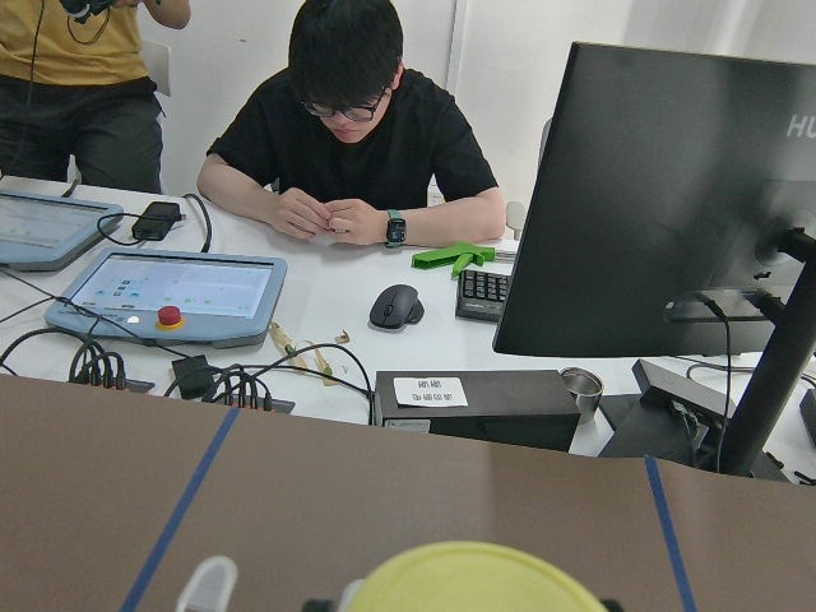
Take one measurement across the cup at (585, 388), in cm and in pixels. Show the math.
True size ≈ 6.1 cm
Endpoints: (577, 368), (594, 412)
Apparent size = √((594 - 577)² + (412 - 368)²) = 47 px
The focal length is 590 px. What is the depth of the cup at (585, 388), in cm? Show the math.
Distance from the camera = focal length · true size / apparent size = 590 · 6.1 / 47 = 76.6 cm
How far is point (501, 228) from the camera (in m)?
1.182
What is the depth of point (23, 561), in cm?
42.0
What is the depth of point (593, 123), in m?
0.487
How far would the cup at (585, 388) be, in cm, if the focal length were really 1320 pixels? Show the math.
Distance from the camera = focal length · true size / apparent size = 1320 · 6.1 / 47 = 171.3 cm
